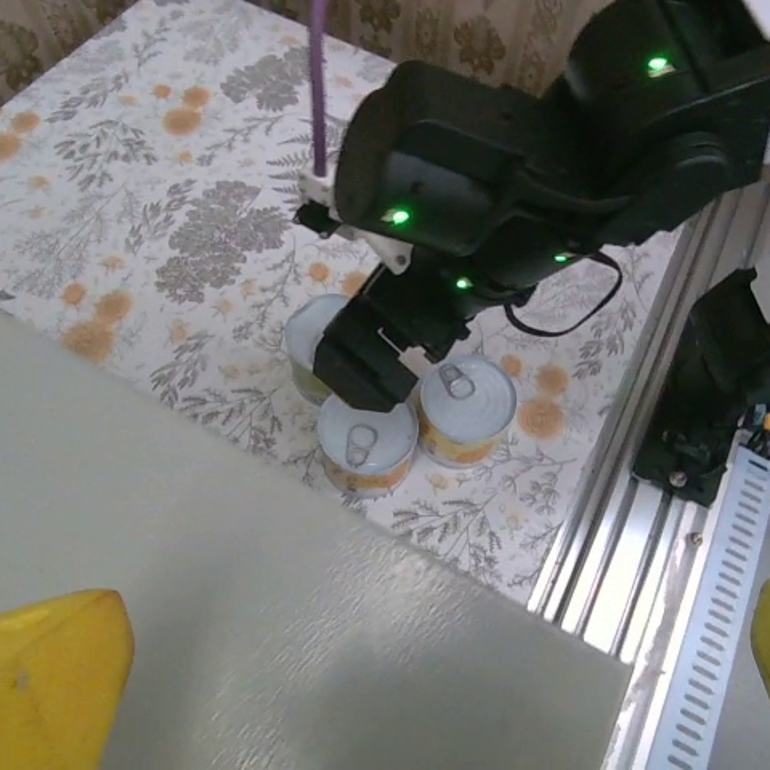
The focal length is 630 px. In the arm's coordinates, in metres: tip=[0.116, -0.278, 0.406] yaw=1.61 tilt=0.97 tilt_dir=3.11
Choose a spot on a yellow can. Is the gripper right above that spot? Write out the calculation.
Yellow can: pixel (467, 397)
Going straight down, the gripper lands at: (421, 649)
Gap right in the picture ≈ 0.056 m
Gap up in the picture ≈ 0.214 m
Picture right, in the arm's axes = (cos(yaw), sin(yaw)) = (cos(1.61), sin(1.61)) = (-0.039, 0.999)
Picture up, in the arm's axes = (-sin(yaw), cos(yaw)) = (-0.999, -0.039)
Move = gap right × picture right + gap up × picture up = 0.056 × (-0.039, 0.999) + 0.214 × (-0.999, -0.039) = (-0.216, 0.048) m
Goal = tip + move = (0.116, -0.278) + (-0.216, 0.048) = (-0.100, -0.230) m
Length of the move = √((-0.216)² + 0.048²) = 0.221 m
Lined up (within 0.02 m)? 0.221 ≥ 0.02, so no
